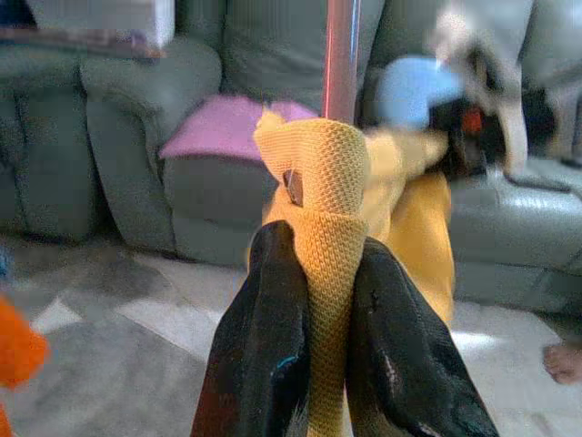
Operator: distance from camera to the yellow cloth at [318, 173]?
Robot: about 7.5 cm
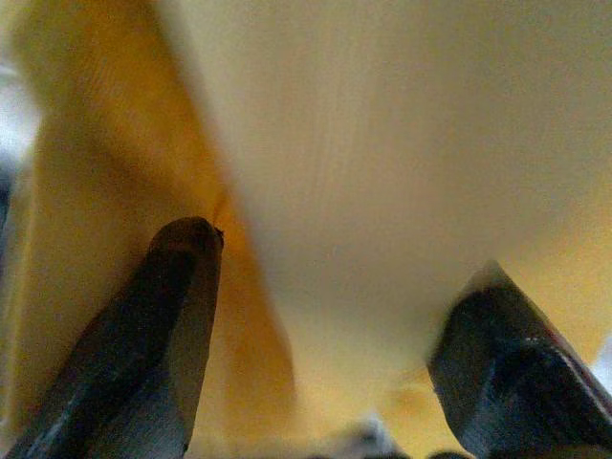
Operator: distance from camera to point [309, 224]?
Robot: about 6.0 cm
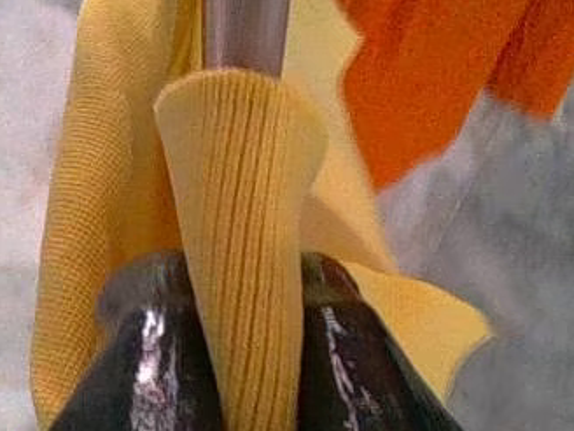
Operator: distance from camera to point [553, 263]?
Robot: about 82.8 cm
